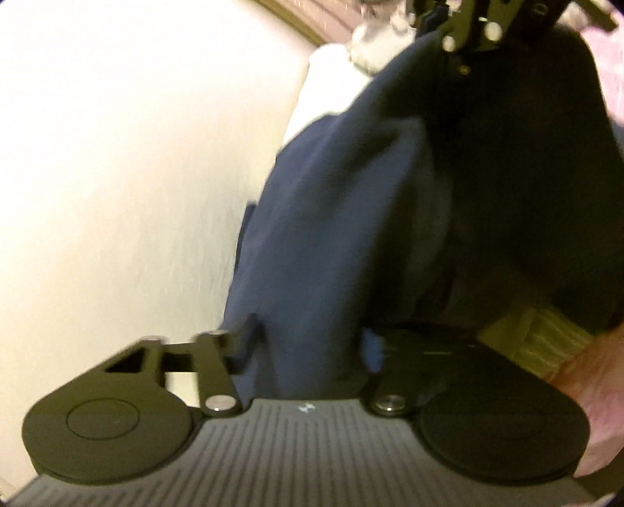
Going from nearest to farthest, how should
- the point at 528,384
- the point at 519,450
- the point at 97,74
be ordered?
the point at 519,450, the point at 528,384, the point at 97,74

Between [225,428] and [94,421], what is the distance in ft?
0.110

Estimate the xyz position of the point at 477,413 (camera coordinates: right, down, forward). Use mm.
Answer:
(40, 38, 52)

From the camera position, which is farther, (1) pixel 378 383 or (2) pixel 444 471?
(1) pixel 378 383

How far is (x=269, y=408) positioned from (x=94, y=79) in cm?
47.9

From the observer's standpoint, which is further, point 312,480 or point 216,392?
point 216,392

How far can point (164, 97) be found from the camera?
364mm

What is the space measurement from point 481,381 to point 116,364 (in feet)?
0.364

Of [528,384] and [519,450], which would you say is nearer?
[519,450]

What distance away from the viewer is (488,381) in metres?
0.063

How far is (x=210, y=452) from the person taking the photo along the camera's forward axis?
4.5 centimetres

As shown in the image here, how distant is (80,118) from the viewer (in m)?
0.249

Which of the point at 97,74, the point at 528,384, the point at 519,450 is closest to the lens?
the point at 519,450

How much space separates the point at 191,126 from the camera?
1.232 ft

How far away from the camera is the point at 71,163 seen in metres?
0.230

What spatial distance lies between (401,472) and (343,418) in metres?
0.020

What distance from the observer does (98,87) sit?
28.2cm

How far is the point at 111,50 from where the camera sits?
0.319 meters

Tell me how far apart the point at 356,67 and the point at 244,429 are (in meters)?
0.776

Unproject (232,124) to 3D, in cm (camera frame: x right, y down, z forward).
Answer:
(-13.0, -21.3, 44.1)

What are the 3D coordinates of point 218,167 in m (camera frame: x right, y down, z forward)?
(-0.129, -0.119, 0.380)

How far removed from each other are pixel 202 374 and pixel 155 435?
27 millimetres

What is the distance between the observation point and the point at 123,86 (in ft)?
1.039
